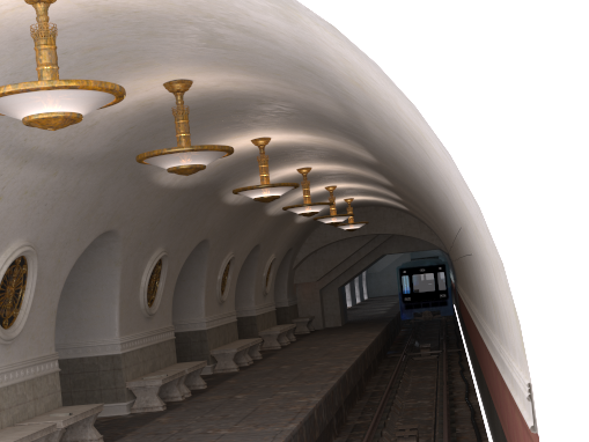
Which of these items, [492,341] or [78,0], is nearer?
[78,0]

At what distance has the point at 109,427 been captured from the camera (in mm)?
14762

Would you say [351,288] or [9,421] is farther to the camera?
[351,288]

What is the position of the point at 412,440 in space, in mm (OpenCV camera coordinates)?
(1916, 3559, 16544)

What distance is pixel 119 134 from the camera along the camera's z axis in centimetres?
1199

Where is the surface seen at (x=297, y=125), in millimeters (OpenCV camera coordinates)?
(45, -1275, 13847)

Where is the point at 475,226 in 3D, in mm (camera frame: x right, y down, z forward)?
(1181, 36, 6756)

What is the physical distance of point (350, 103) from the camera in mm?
9325

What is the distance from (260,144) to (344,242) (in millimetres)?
20249

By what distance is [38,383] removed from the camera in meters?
12.9

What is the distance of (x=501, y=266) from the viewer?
18.1ft

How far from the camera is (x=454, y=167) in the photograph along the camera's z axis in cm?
563

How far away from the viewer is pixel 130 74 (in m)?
9.86

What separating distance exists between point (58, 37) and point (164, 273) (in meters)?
10.5

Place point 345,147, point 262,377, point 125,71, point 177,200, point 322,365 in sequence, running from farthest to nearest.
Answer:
point 322,365 → point 262,377 → point 177,200 → point 345,147 → point 125,71

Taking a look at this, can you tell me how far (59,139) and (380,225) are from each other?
78.8 feet

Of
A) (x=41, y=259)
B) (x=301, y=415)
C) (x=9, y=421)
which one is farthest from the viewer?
(x=301, y=415)

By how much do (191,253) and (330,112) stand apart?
35.6 ft

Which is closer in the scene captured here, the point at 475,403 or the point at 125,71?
the point at 125,71

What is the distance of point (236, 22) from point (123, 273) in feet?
30.5

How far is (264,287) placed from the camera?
29347mm

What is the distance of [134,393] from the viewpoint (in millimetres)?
16317

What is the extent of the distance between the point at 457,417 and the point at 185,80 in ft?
36.1
